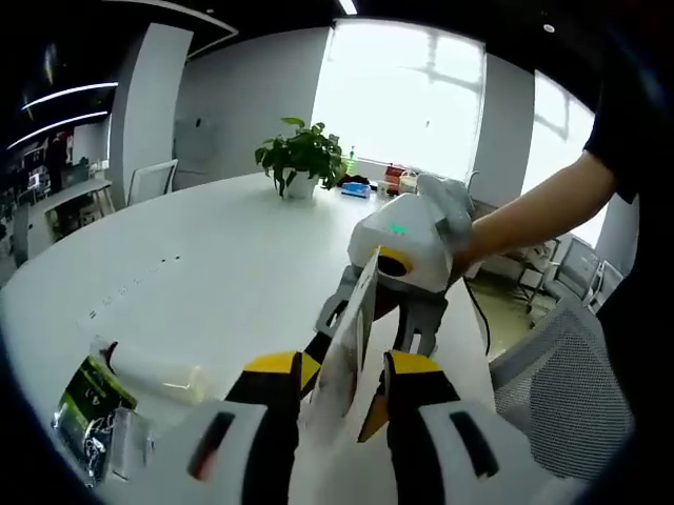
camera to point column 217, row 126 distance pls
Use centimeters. About 232.7cm from the camera.
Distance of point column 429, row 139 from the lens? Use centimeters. Close to 195.1cm.
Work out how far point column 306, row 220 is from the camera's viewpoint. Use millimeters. Somewhere near 671mm.
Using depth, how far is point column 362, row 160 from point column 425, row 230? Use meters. It comes to 2.282m.
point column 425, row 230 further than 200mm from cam No
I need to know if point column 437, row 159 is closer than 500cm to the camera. Yes
